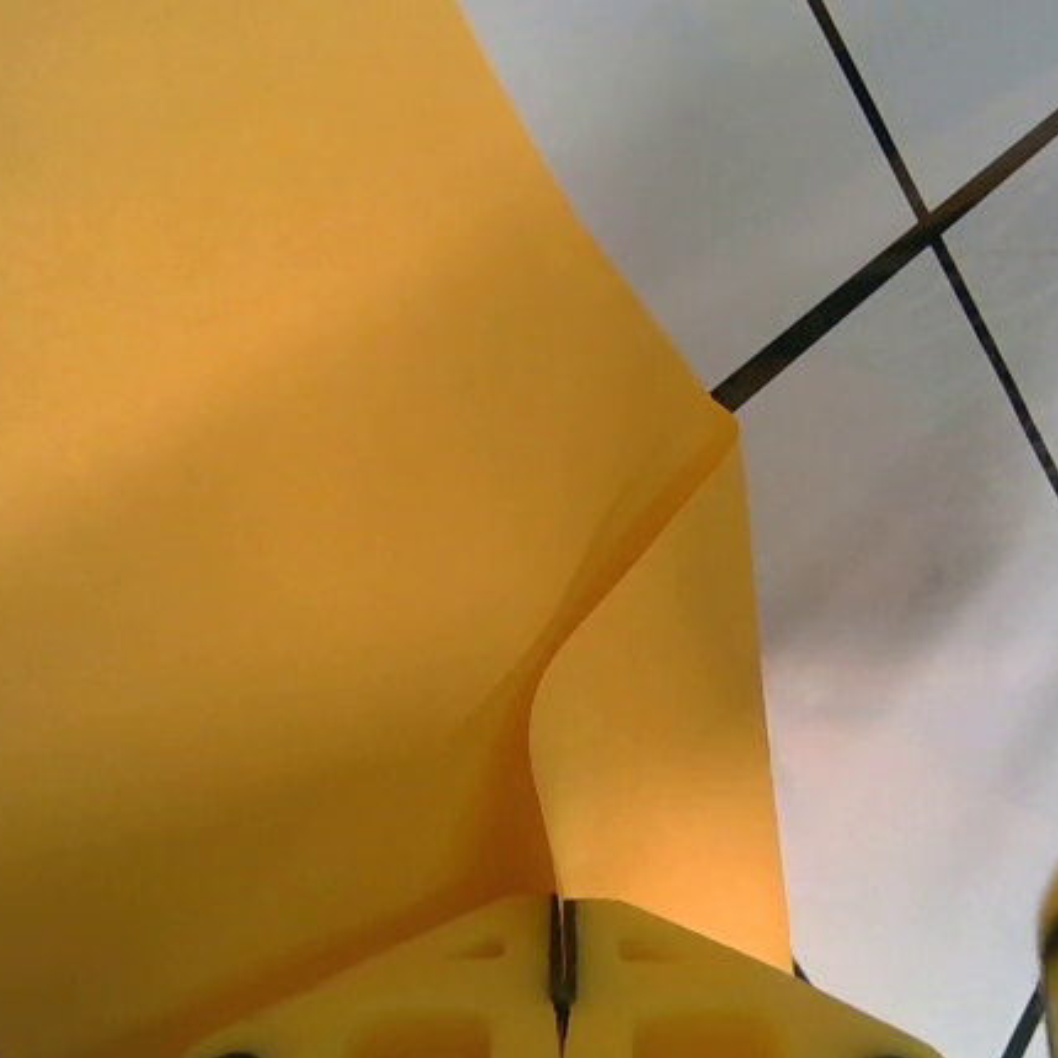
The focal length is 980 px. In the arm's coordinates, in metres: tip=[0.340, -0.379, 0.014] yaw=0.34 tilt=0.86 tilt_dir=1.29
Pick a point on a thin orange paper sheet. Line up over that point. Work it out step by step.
Thin orange paper sheet: at (227, 417)
Going straight down, the gripper lands at: (533, 943)
Error right in the image ~ -0.034 m
Error up in the image ~ 0.048 m
Image right, in the arm's axes = (cos(yaw), sin(yaw)) = (cos(0.34), sin(0.34)) = (0.943, 0.333)
Image up, in the arm's axes = (-sin(yaw), cos(yaw)) = (-0.333, 0.943)
Move = error right * image right + error up * image up = -0.034 * (0.943, 0.333) + 0.048 * (-0.333, 0.943) = (-0.048, 0.034) m
New position = tip + move = (0.340, -0.379) + (-0.048, 0.034) = (0.292, -0.345) m
Length of the move = sqrt((-0.048)**2 + 0.034**2) = 0.059 m
Already lined up (within 0.02 m)? 0.059 >= 0.02, so no
